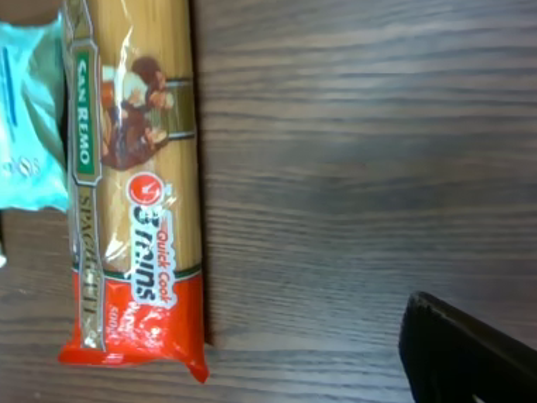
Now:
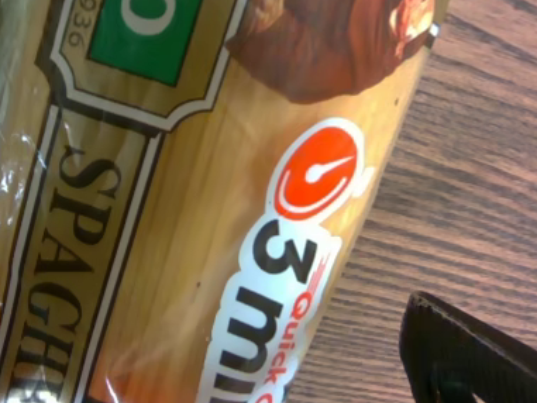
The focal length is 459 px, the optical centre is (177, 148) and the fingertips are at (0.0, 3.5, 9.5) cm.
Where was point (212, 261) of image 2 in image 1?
[122, 221]
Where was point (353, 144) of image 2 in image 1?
[153, 178]
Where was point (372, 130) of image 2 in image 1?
[160, 172]
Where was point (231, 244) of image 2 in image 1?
[126, 215]
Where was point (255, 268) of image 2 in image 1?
[137, 222]
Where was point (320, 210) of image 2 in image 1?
[155, 201]
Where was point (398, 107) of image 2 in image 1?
[171, 163]
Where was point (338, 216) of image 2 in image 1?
[164, 202]
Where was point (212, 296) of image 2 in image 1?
[127, 233]
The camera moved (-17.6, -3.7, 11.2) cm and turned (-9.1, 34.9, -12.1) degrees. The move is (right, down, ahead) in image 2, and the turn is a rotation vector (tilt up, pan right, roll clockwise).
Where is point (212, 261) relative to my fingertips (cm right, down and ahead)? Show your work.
In image 1: (122, 221)
Lens distortion: small
Without the rotation = (122, 221) rotated by (9.1, -34.9, 12.1) degrees = (-240, 103)
Disparity in x = -240 − 212 = -452 px
Pixels from centre = -240 − 177 = -417 px
Depth = (focal length × move right − pixels from centre × move ahead) / disparity = (459 × (-17.6) − (-417) × 11.2) / (-452) = (-8078.4 − (-4670.4)) / (-452) = -3408 / (-452) = 7.5 cm
Right of the camera = (x − centre x) × depth / focal length = (212 − 177) × 7.5 / 459 = 0.6 cm
Down from the camera = (y − centre y) × depth / focal length = (261 − 148) × 7.5 / 459 = 1.8 cm
From the fingertips = (right, down, depth) − fingertips = (0.6, 1.8, 7.5) − (0.0, 3.5, 9.5) = (0.6, -1.7, -2.0) cm
Would closing now pinch that exact spot? no
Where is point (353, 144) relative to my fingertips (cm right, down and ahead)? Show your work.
In image 1: (153, 178)
Lens distortion: small
Without the rotation = (153, 178) rotated by (9.1, -34.9, 12.1) degrees = (-178, 58)
Disparity in x = -178 − 353 = -531 px
Pixels from centre = -178 − 177 = -355 px
Depth = (focal length × move right − pixels from centre × move ahead) / disparity = (459 × (-17.6) − (-355) × 11.2) / (-531) = (-8078.4 − (-3976)) / (-531) = -4102.4 / (-531) = 7.7 cm
Right of the camera = (x − centre x) × depth / focal length = (353 − 177) × 7.7 / 459 = 3.0 cm
Down from the camera = (y − centre y) × depth / focal length = (144 − 148) × 7.7 / 459 = -0.1 cm
From the fingertips = (right, down, depth) − fingertips = (3.0, -0.1, 7.7) − (0.0, 3.5, 9.5) = (3.0, -3.6, -1.8) cm
Would closing now pinch that exact spot? no
